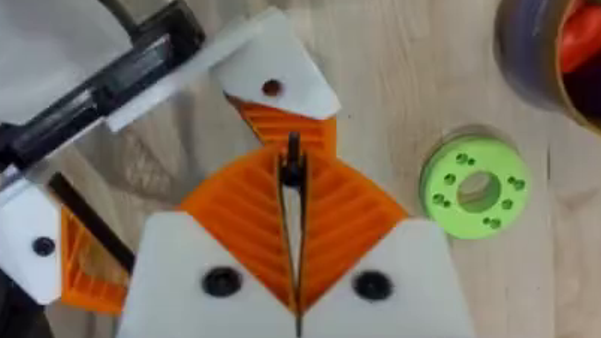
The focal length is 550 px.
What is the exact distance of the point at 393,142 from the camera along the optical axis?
452 millimetres

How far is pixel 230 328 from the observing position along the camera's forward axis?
0.405 feet

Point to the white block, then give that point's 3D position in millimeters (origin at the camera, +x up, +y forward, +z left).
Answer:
(284, 50), at (52, 235, 7)

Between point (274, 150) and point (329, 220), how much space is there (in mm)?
37

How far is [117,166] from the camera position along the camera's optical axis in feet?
1.402

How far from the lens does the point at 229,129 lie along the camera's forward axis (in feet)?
1.408

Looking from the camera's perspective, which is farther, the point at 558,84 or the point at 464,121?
the point at 464,121

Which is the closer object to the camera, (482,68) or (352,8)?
(352,8)

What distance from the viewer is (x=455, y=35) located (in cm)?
42.8

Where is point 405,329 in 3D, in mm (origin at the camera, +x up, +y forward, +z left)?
(-35, 123, -23)

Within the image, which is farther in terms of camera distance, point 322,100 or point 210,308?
point 322,100

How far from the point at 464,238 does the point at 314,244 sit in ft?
1.205

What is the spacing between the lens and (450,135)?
0.457m

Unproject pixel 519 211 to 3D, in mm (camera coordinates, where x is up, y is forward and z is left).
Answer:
(-35, 467, -183)

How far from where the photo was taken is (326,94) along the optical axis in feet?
0.806

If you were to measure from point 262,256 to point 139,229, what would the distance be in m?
0.314

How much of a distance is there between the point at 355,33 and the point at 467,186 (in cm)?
16.4

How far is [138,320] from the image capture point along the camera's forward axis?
125 mm
